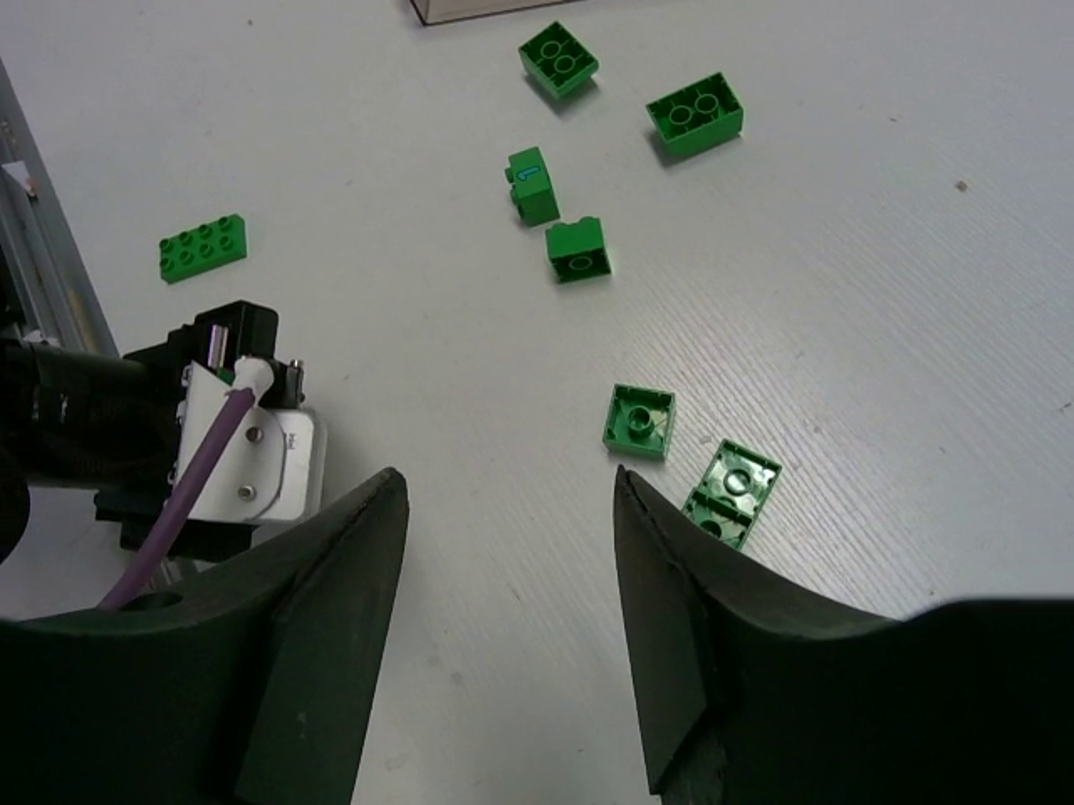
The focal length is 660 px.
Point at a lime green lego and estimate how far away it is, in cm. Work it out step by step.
Location: (527, 175)
Endpoints: (521, 152), (539, 223)
Size in the image = sqrt((539 - 521)^2 + (223 - 152)^2) = 73 px
Real size: about 4.2 cm
Depth = focal length * real size / size in the image = 660 * 4.2 / 73 = 38.0 cm
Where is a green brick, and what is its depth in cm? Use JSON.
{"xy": [198, 250], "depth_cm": 45.5}
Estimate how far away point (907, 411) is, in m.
0.33
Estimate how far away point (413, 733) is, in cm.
34.0
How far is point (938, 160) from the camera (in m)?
0.36
